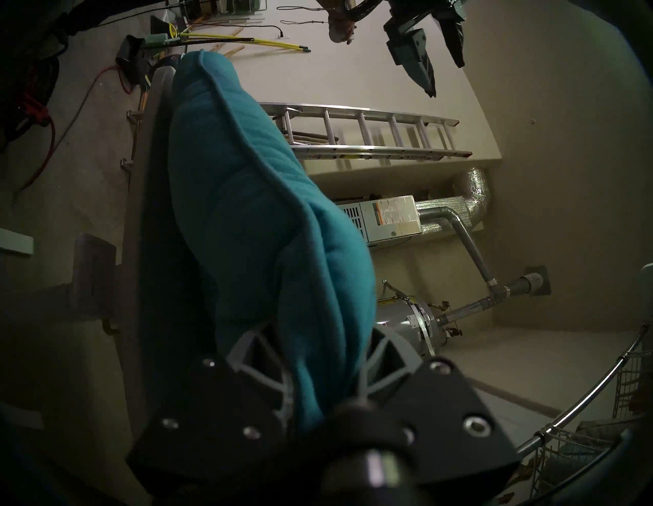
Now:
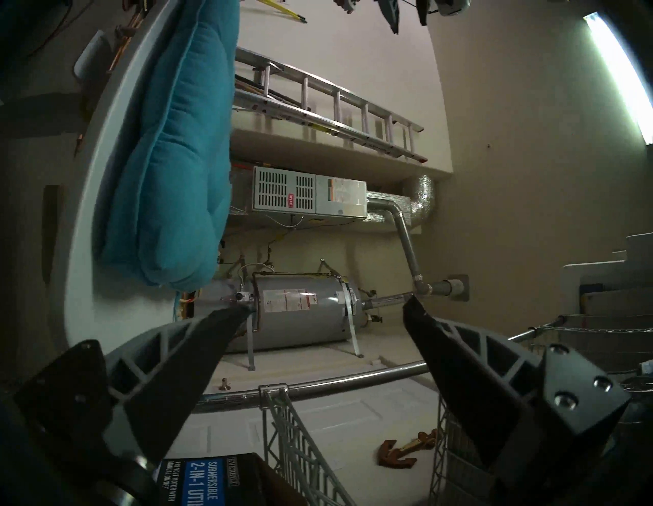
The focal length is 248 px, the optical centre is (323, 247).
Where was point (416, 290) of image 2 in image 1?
[493, 295]
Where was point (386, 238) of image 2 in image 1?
[447, 243]
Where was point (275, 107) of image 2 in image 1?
[304, 151]
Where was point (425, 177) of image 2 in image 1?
[473, 170]
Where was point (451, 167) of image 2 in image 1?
[498, 152]
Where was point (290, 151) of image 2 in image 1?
[328, 184]
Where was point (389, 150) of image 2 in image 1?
[429, 155]
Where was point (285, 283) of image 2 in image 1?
hidden
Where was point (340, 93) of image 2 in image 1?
[363, 114]
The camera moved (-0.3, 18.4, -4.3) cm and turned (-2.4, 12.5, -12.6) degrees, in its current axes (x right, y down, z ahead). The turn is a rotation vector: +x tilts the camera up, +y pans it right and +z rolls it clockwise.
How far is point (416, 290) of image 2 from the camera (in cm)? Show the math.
Same point in image 1: (493, 295)
Lens distortion: too large to triangulate
Depth by eye ~ 238.5 cm
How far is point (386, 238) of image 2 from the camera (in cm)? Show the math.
Same point in image 1: (447, 243)
Lens distortion: small
With the camera's turn undone = (447, 243) rotated by (2.4, -12.5, 12.6) degrees = (385, 253)
Parallax in y = 253 - 238 = 15 px
Pixels from centre = 253 - 247 = 6 px
Depth = (focal length * move down - pixels from centre * move ahead) / parallax = (248 * 18.4 - 6 * (-4.3)) / 15 = (4563.2 - (-25.8)) / 15 = 4589 / 15 = 305.9 cm
